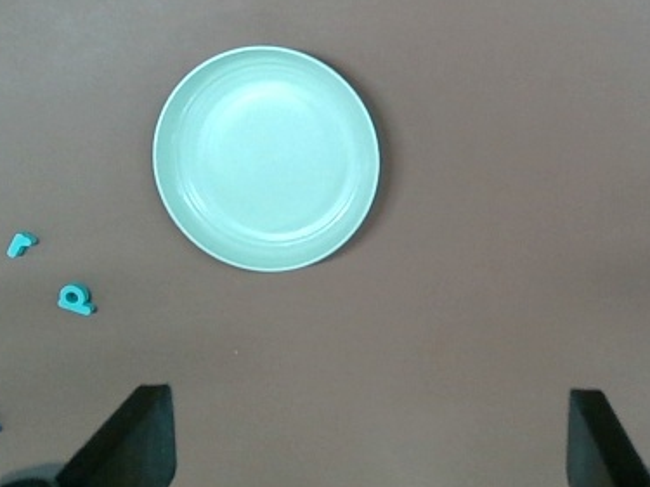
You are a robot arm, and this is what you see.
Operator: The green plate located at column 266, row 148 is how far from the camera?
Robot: 60.2cm
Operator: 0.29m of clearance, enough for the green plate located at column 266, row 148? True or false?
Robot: true
